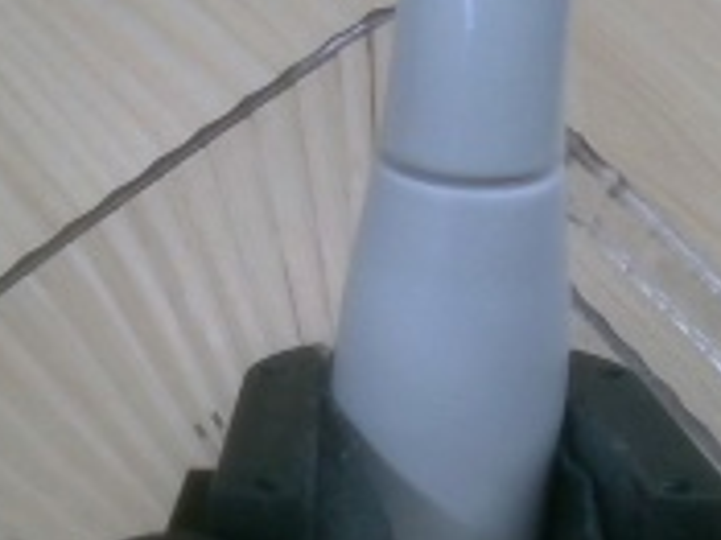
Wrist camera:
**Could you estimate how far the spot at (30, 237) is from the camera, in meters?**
0.232 m

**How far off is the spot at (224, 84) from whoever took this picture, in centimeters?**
25.3 cm

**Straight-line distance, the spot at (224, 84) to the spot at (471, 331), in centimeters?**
18.7 cm

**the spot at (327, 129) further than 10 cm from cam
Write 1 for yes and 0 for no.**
1

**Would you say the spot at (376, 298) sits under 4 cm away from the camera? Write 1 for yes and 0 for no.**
0

